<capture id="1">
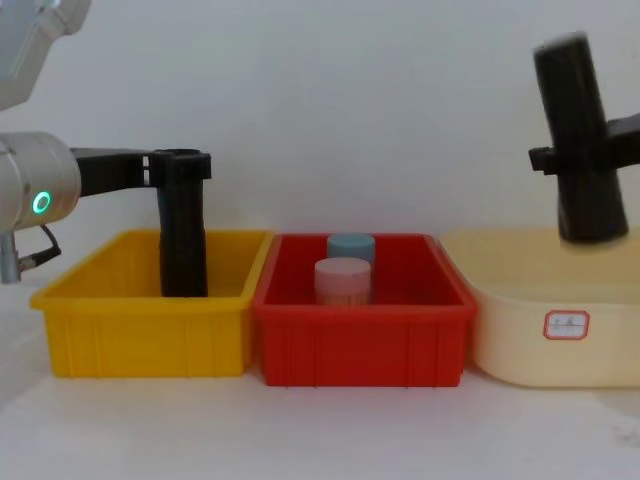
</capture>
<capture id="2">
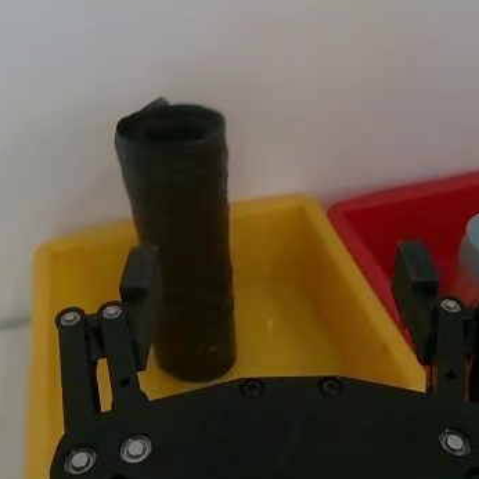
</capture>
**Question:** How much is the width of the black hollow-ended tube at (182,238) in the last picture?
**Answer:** 4.6 cm

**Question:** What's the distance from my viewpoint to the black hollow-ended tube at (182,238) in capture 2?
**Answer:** 26.2 cm

